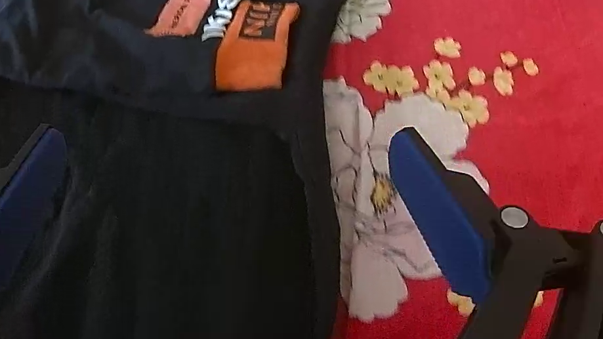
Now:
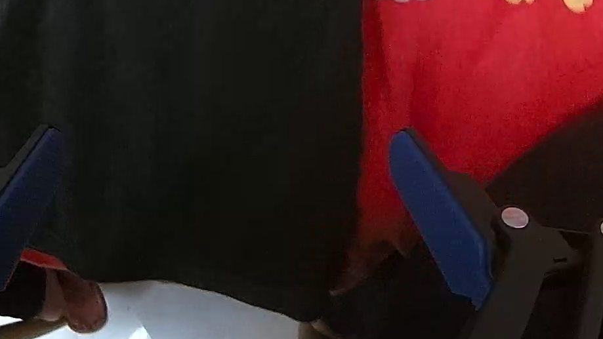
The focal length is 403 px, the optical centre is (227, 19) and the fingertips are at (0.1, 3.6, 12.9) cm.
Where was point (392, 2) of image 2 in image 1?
[358, 322]
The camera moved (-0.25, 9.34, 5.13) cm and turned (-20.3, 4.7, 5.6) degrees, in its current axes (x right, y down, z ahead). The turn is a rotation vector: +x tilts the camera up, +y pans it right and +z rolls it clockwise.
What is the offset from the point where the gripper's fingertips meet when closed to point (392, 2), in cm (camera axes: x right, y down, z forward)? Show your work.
Match in image 1: (358, 322)
Lens distortion: too large to triangulate
Depth by eye ≈ 16.3 cm
Right of the camera ≈ 7.1 cm
Down from the camera ≈ -0.7 cm
Offset = (right, down, depth) - fingertips = (7.1, -0.7, 16.3) - (0.1, 3.6, 12.9) = (7.0, -4.3, 3.4) cm
Is that point where the fingertips would close? no
